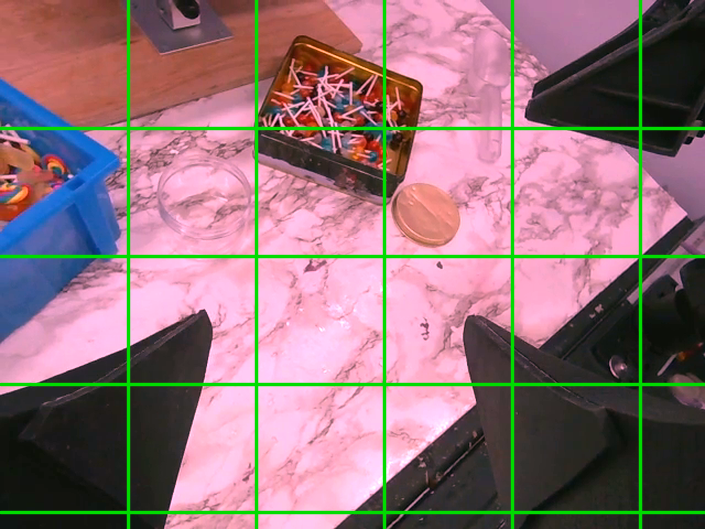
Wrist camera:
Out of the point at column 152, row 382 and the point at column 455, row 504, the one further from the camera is the point at column 455, row 504.
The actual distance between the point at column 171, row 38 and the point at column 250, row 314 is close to three hundred sixty-one millimetres.
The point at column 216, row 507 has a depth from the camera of three hundred thirty-five millimetres.
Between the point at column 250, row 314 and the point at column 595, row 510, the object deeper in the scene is the point at column 250, row 314.
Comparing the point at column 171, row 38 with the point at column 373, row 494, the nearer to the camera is the point at column 373, row 494.
